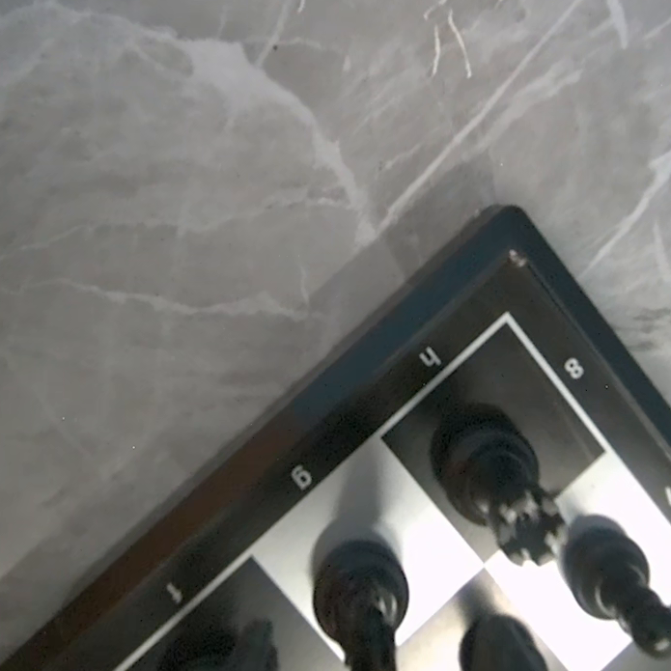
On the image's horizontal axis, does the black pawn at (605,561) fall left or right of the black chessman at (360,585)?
Right
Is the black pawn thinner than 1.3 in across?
Yes
